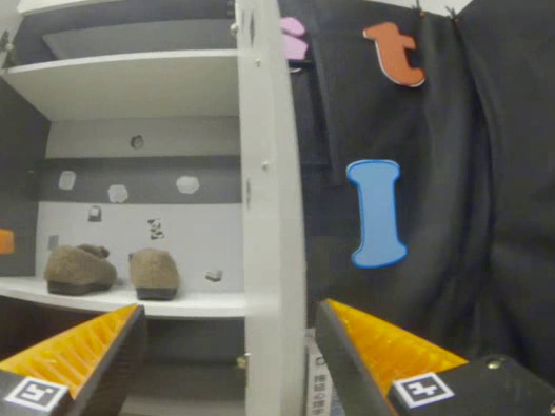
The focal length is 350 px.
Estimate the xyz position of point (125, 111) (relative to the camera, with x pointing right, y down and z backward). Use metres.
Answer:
(-0.352, -0.253, -0.697)

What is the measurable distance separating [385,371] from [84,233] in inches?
29.07

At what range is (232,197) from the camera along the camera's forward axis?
2.410 feet

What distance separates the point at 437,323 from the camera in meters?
0.872

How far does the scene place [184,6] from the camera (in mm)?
548

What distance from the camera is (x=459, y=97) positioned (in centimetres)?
95.4

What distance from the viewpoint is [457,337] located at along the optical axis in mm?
880

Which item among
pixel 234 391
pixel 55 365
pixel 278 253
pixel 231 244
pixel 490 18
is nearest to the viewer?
pixel 55 365

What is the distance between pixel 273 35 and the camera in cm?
21.6

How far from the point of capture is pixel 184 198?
2.362 feet

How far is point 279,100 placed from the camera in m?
0.206

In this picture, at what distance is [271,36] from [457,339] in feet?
3.535

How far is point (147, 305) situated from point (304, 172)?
0.560 m

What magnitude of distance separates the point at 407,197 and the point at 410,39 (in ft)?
2.046

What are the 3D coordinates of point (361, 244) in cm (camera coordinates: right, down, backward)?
(22.1, 11.2, -86.1)

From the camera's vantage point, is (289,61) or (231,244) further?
(289,61)

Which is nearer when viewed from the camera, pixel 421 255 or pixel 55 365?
pixel 55 365

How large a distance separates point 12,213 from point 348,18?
1154mm

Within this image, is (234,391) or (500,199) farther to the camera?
(500,199)

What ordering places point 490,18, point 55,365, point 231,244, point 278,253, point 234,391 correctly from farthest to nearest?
point 490,18
point 231,244
point 234,391
point 278,253
point 55,365

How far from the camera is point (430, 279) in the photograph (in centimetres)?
87.5

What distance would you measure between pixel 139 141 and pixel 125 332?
70.5 centimetres

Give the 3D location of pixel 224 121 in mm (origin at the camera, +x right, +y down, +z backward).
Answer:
(-123, -232, -767)
